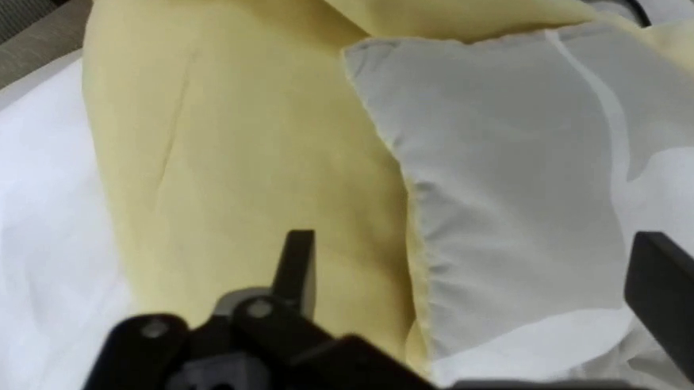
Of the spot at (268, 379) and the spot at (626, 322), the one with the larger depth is the spot at (626, 322).
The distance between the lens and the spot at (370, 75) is 7.6 in.
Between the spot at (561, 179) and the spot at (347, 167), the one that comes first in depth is the spot at (561, 179).
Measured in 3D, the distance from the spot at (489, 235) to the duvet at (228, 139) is 4.0 in.
